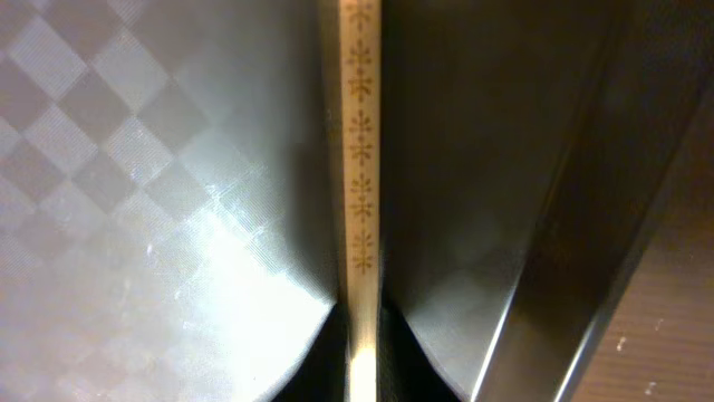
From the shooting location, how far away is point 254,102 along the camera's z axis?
0.258 feet

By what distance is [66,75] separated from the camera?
3.07 inches

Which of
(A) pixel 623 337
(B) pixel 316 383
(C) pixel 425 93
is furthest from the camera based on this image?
(A) pixel 623 337

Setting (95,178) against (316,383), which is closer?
(316,383)

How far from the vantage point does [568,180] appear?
0.083 m

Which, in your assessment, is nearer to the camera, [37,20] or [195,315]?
[37,20]

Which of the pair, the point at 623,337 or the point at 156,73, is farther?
the point at 623,337

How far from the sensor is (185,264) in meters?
0.094

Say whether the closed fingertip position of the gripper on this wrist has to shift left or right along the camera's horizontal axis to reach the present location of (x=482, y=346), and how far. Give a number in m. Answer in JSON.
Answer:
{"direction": "right", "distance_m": 0.036}

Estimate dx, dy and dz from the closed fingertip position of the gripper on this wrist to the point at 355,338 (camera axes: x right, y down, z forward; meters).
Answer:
(0.001, 0.001, -0.001)

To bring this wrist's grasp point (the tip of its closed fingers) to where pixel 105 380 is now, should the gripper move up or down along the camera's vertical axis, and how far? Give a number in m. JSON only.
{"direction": "down", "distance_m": 0.021}

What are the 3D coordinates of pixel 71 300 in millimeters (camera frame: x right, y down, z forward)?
(-79, 28, 100)

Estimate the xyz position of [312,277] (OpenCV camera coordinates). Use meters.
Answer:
(-0.011, 0.020, 0.094)

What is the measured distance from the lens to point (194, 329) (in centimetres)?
10.2

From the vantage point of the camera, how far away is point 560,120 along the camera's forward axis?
7.8cm

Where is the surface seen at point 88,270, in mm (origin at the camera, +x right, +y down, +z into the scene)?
(-71, 19, 96)

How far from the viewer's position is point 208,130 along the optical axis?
0.267ft

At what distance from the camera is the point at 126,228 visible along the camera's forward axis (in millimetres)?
91

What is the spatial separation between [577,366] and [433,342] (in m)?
0.043

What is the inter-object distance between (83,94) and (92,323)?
0.065 metres

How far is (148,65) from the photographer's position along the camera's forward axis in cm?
7.7

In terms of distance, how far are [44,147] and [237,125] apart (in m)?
0.047

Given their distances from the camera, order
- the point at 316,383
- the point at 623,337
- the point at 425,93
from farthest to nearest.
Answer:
the point at 623,337 → the point at 425,93 → the point at 316,383

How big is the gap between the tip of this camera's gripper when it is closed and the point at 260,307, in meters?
0.026

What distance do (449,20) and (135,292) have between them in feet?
0.337

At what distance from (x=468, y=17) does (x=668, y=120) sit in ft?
0.164

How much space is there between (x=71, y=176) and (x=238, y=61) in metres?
0.051
